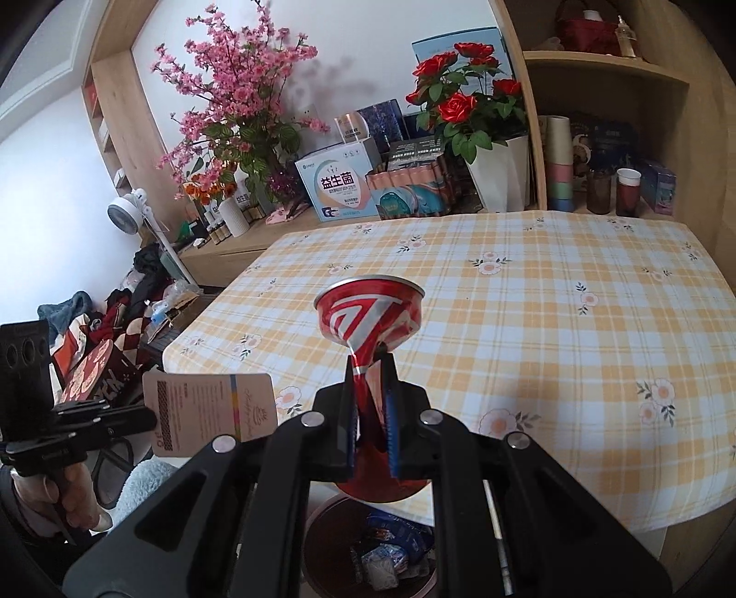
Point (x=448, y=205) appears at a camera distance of 0.687 m.
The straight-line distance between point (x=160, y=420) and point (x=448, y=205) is 0.720 m.
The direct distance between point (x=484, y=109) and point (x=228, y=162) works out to 1.120 m.
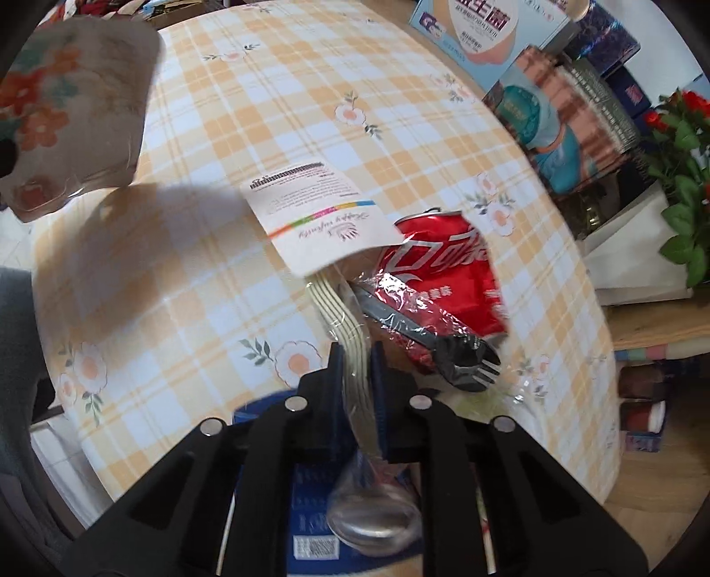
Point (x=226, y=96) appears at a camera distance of 0.195 m.
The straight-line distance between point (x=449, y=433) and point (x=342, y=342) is 0.068 m.
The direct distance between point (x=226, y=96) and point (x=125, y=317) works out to 0.213 m.
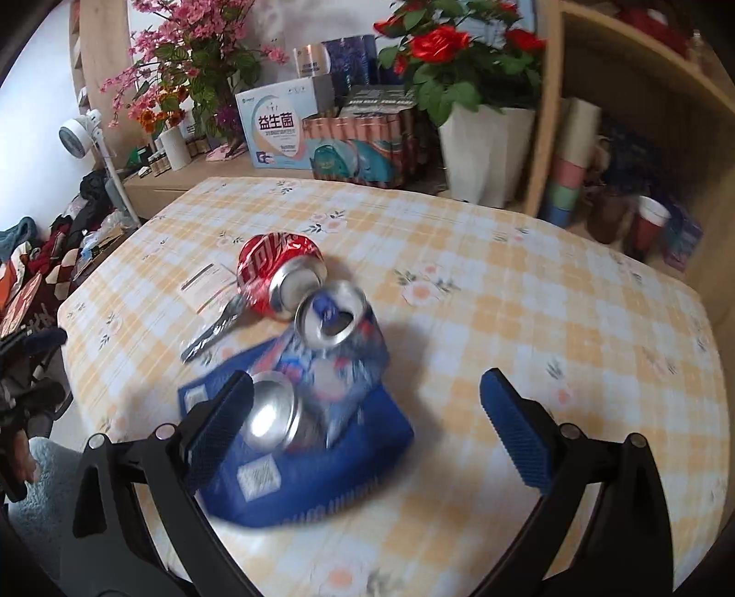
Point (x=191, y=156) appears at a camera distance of 1.031 m.
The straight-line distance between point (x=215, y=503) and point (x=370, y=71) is 0.778 m.
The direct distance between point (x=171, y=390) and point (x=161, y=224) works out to 0.457 m.
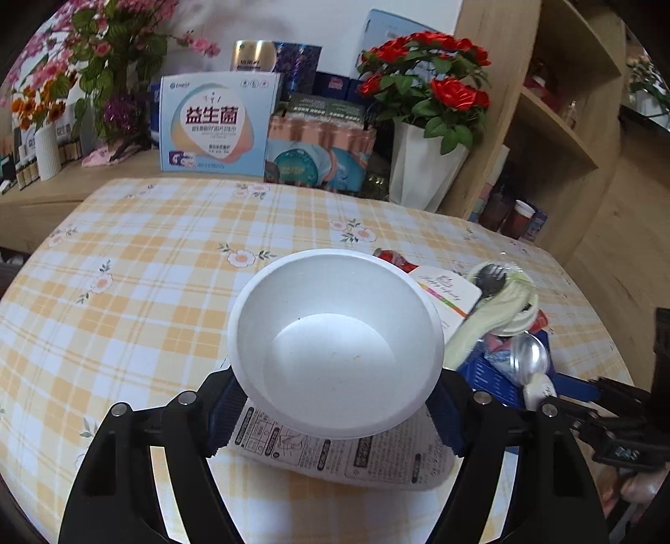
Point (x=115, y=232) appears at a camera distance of 0.256 m.
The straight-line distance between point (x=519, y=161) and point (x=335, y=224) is 0.864 m.
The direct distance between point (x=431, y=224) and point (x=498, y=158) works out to 0.260 m.
